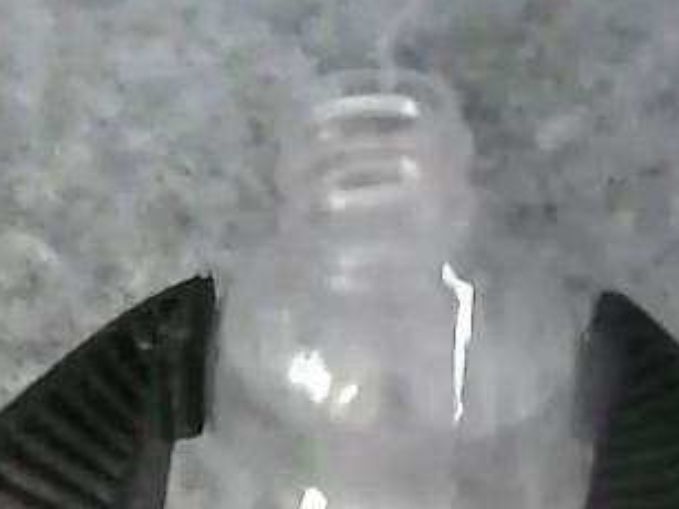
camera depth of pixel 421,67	11.5 centimetres.
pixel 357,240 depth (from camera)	11.9 centimetres.
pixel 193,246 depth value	13.0 centimetres.
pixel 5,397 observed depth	14.8 centimetres.
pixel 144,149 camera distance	12.4 centimetres.
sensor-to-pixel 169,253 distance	13.2 centimetres.
